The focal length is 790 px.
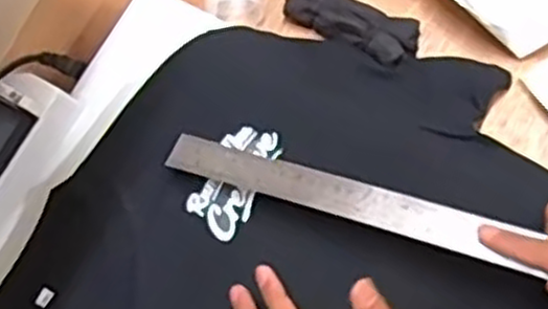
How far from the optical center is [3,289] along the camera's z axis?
2.017 ft

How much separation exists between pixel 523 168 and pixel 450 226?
0.120 metres

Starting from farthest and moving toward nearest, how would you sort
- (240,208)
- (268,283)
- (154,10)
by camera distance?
(154,10), (240,208), (268,283)

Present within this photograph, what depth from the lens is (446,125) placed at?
0.620 metres

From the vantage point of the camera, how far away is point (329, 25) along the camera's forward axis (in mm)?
719

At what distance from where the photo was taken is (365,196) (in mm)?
552

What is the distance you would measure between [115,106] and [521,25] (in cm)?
35.8

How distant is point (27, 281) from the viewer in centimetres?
62.1

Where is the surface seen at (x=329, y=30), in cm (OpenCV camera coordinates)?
(5.1, -11.3, 72.2)

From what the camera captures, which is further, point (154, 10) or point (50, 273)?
point (154, 10)

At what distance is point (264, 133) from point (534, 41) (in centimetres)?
26.6

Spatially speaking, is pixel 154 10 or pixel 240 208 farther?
pixel 154 10

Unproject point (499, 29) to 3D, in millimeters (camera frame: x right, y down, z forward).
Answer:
(201, -111, 686)

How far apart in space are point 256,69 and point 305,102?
48 millimetres

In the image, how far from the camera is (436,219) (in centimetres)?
53.1

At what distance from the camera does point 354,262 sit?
27.82 inches

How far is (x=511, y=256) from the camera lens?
1.654ft

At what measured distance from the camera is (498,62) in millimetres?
702

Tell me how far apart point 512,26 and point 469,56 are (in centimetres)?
4.8

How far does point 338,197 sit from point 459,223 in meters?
0.086

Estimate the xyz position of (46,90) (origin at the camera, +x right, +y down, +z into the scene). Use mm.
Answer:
(-177, -51, 647)

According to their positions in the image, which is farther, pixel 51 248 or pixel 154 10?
pixel 154 10

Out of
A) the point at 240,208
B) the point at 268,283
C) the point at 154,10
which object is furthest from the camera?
the point at 154,10
